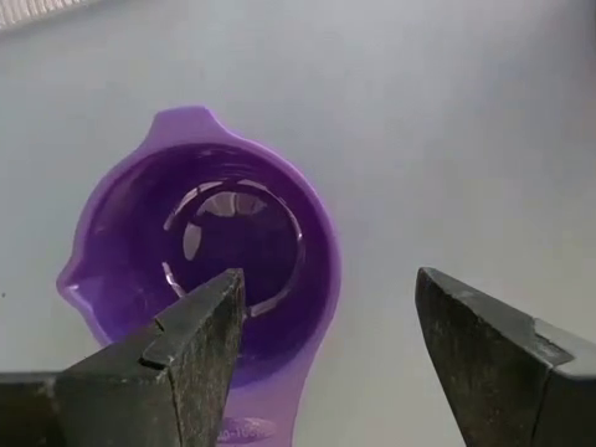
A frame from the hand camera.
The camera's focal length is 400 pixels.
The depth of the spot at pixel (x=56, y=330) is 0.18 meters.
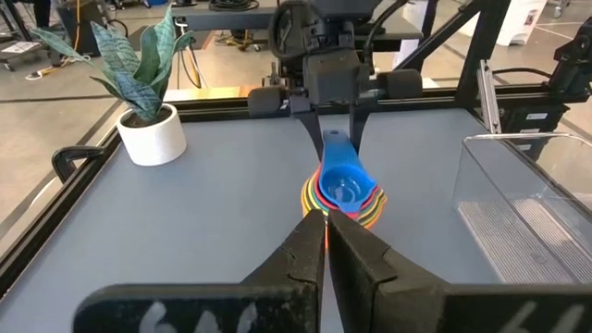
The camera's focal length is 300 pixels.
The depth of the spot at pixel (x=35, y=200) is 1.70 meters.
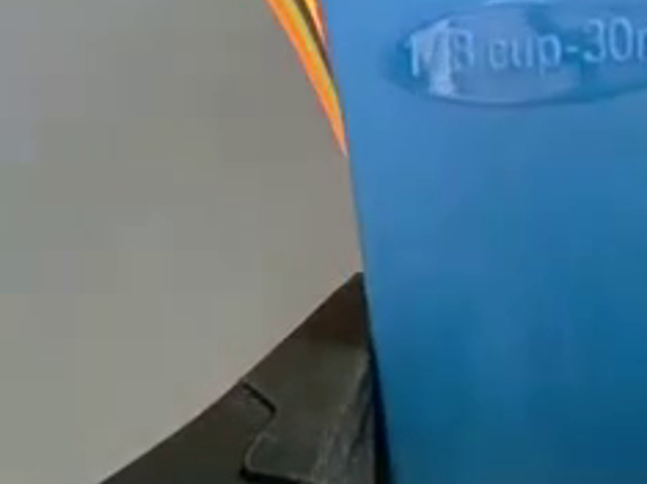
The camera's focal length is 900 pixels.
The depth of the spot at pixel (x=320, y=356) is 0.08 meters.
